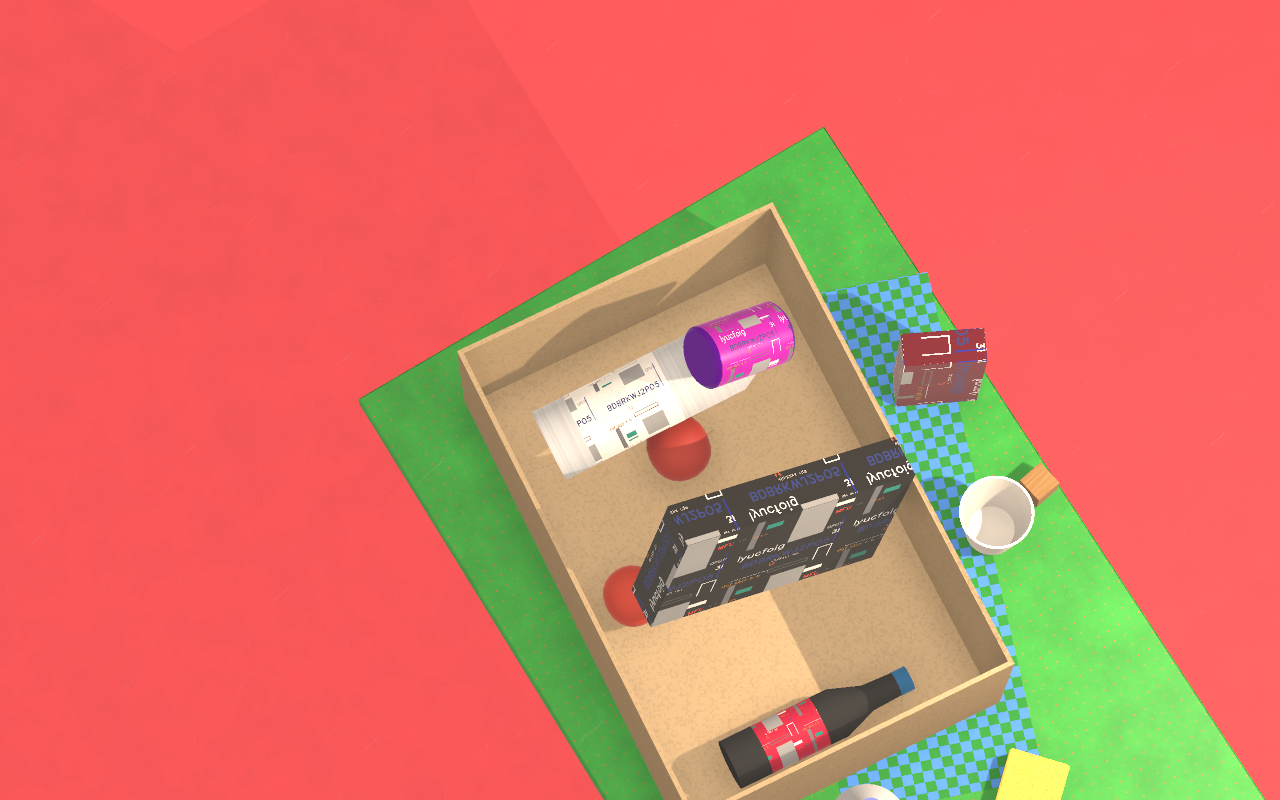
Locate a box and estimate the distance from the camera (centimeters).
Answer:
(771, 531), 499.6 centimeters

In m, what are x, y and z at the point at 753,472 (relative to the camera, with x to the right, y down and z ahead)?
(0.133, 0.085, 5.274)

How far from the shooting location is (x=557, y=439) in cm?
515.1

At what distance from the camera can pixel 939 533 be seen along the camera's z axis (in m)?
5.04

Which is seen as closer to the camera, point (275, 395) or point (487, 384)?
point (487, 384)

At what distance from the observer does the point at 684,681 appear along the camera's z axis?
520.9 cm

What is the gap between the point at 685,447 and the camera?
5203mm

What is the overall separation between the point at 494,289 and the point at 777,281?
2.567 feet

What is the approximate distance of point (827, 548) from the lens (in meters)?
5.11

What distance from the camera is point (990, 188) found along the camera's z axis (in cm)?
604.9

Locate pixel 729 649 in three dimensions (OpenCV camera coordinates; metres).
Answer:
(0.104, 0.290, 5.219)

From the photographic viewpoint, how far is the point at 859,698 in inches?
202.87

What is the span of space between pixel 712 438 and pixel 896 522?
238 millimetres

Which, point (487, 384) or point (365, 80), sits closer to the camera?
point (487, 384)

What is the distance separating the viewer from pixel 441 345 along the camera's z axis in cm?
599.2

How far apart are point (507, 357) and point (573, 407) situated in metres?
0.10

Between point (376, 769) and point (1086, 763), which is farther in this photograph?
point (376, 769)

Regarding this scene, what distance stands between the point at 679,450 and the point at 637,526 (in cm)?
11.6
